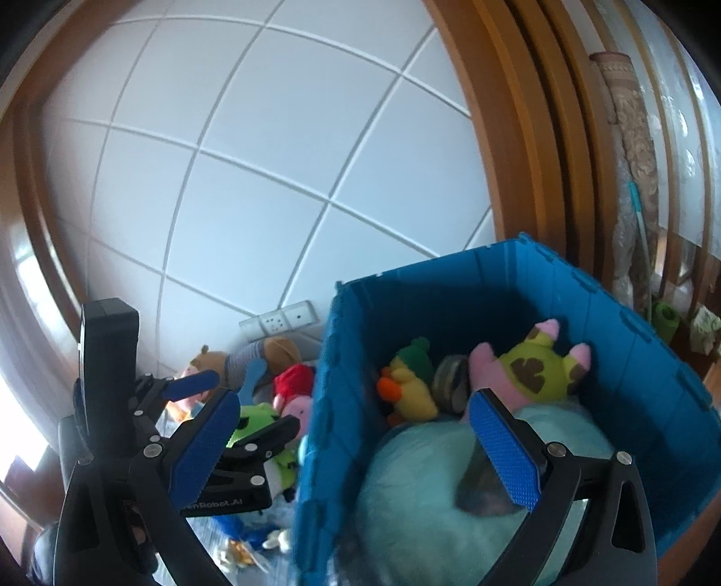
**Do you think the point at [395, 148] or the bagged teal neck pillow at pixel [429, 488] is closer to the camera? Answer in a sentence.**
The bagged teal neck pillow at pixel [429, 488] is nearer the lens.

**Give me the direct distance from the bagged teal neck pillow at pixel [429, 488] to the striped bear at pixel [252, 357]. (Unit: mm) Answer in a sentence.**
I'd say 664 millimeters.

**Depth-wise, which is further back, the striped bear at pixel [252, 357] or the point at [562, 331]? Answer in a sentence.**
The striped bear at pixel [252, 357] sits farther back.

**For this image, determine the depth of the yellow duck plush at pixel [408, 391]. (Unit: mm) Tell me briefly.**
450 millimeters.

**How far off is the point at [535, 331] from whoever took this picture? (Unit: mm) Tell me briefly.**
About 369 millimeters from the camera.

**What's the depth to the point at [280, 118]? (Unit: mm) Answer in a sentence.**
The depth is 609 millimeters.

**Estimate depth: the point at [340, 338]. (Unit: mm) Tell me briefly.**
Estimated at 395 millimeters.

